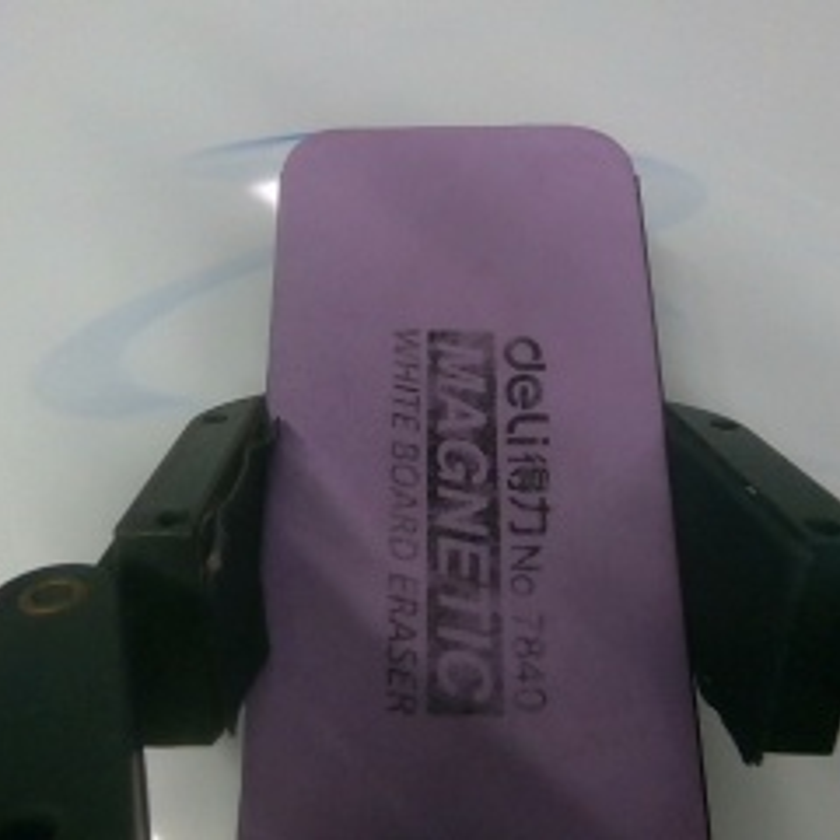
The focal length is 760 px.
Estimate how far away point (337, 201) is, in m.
0.10
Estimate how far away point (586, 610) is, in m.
0.08
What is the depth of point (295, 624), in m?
0.08
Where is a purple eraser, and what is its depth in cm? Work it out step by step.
Pixel: (470, 708)
Edge pixels: (271, 484), (666, 484)
Size in the image = 666 - 271 = 395 px
Physical size ≈ 4.4 cm
Depth = focal length × physical size / size in the image = 760 × 4.4 / 395 = 8.5 cm
